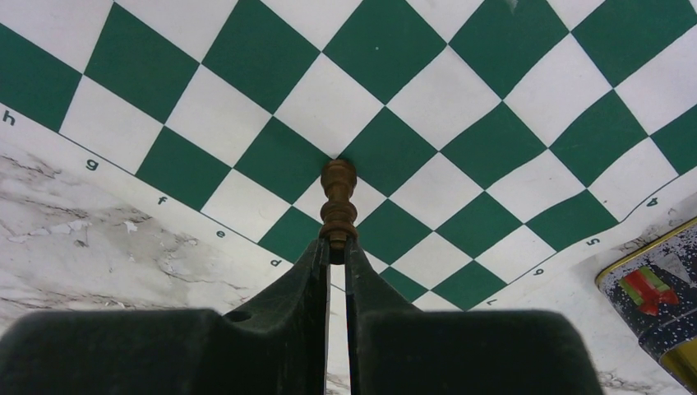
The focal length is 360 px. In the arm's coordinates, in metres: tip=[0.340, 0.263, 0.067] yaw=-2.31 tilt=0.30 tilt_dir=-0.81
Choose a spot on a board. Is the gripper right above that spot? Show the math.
Board: pixel (504, 110)
Spot straight below the gripper: (338, 185)
Gap right in the image ≈ 0.080 m
Gap up in the image ≈ 0.040 m
Image right, in the arm's axes = (cos(yaw), sin(yaw)) = (cos(-2.31), sin(-2.31)) = (-0.674, -0.739)
Image up, in the arm's axes = (-sin(yaw), cos(yaw)) = (0.739, -0.674)
Move = gap right × image right + gap up × image up = 0.080 × (-0.674, -0.739) + 0.040 × (0.739, -0.674) = (-0.024, -0.086) m
New position = tip + move = (0.340, 0.263) + (-0.024, -0.086) = (0.316, 0.177) m
Length of the move = √((-0.024)² + (-0.086)²) = 0.089 m
Lined up (within 0.02 m)? 0.089 ≥ 0.02, so no
